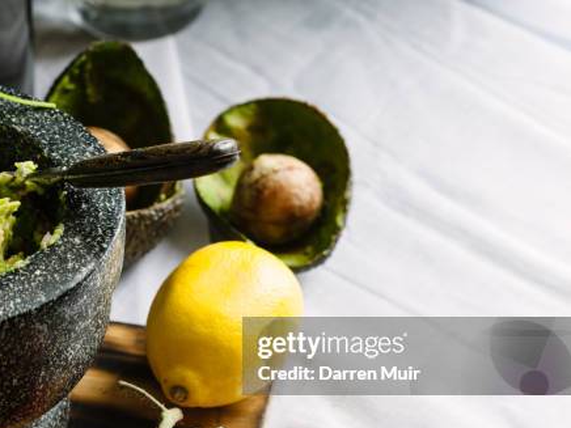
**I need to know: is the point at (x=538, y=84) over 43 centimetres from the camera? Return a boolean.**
True

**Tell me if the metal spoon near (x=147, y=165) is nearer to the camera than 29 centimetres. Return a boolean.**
False

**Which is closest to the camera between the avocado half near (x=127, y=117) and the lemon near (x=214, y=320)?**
The lemon.

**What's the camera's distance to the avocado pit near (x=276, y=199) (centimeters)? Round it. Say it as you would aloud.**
Seventy-eight centimetres.

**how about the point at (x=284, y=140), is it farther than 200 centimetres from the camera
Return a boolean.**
False

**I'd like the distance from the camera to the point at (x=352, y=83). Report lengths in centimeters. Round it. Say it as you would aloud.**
Ninety-three centimetres.

